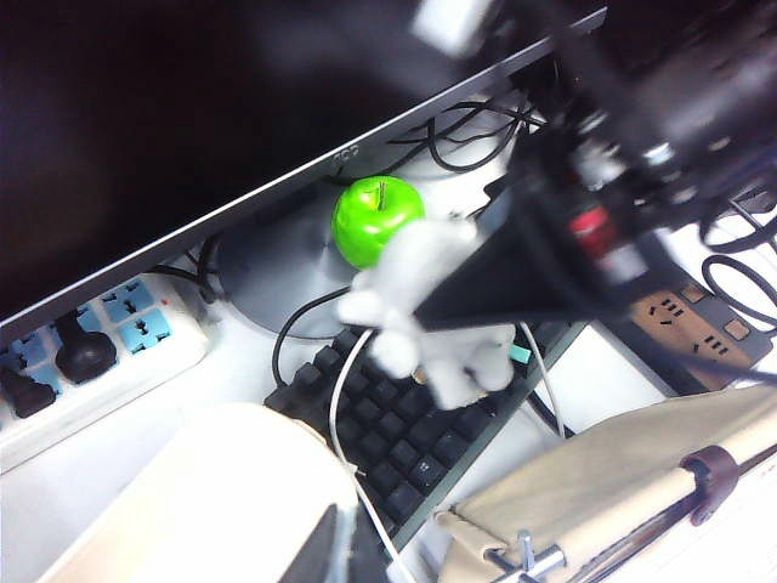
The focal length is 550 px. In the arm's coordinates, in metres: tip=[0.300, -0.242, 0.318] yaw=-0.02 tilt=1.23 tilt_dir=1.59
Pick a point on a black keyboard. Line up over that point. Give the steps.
Black keyboard: at (410, 448)
Where the gripper would land: below the image
Gap right in the image: about -0.004 m
Gap up in the image: about 0.131 m
Image right, in the arm's axes = (cos(yaw), sin(yaw)) = (cos(-0.02), sin(-0.02)) = (1.000, -0.020)
Image up, in the arm's axes = (-sin(yaw), cos(yaw)) = (0.020, 1.000)
Move = gap right * image right + gap up * image up = -0.004 * (1.000, -0.020) + 0.131 * (0.020, 1.000) = (-0.001, 0.131) m
New position = tip + move = (0.300, -0.242) + (-0.001, 0.131) = (0.299, -0.111) m
Length of the move = sqrt((-0.001)^2 + 0.131^2) = 0.131 m
Lined up to begin with (within 0.02 m)? 0.131 >= 0.02, so no
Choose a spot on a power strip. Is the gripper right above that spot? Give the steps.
Power strip: at (143, 316)
Where the gripper would land: below the image
Gap right in the image: about -0.216 m
Gap up in the image: about 0.239 m
Image right, in the arm's axes = (cos(yaw), sin(yaw)) = (cos(-0.02), sin(-0.02)) = (1.000, -0.020)
Image up, in the arm's axes = (-sin(yaw), cos(yaw)) = (0.020, 1.000)
Move = gap right * image right + gap up * image up = -0.216 * (1.000, -0.020) + 0.239 * (0.020, 1.000) = (-0.211, 0.243) m
New position = tip + move = (0.300, -0.242) + (-0.211, 0.243) = (0.089, 0.001) m
Length of the move = sqrt((-0.211)^2 + 0.243^2) = 0.322 m
Lined up (within 0.02 m)? 0.322 >= 0.02, so no
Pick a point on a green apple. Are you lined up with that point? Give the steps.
Green apple: at (376, 205)
Where the gripper would land: below the image
Gap right in the image: about -0.029 m
Gap up in the image: about 0.316 m
Image right, in the arm's axes = (cos(yaw), sin(yaw)) = (cos(-0.02), sin(-0.02)) = (1.000, -0.020)
Image up, in the arm's axes = (-sin(yaw), cos(yaw)) = (0.020, 1.000)
Move = gap right * image right + gap up * image up = -0.029 * (1.000, -0.020) + 0.316 * (0.020, 1.000) = (-0.023, 0.317) m
New position = tip + move = (0.300, -0.242) + (-0.023, 0.317) = (0.277, 0.075) m
Length of the move = sqrt((-0.023)^2 + 0.317^2) = 0.318 m
Lined up (within 0.02 m)? 0.318 >= 0.02, so no
